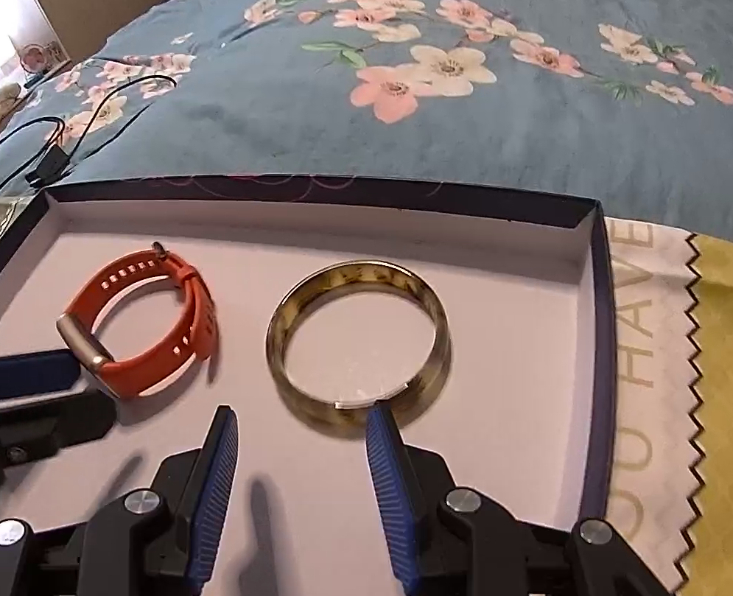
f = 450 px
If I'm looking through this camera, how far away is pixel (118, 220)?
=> 8.7 inches
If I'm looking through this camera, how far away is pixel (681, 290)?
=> 5.6 inches
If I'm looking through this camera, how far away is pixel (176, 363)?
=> 6.0 inches
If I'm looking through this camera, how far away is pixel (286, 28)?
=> 18.8 inches
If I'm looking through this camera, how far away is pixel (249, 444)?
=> 5.5 inches
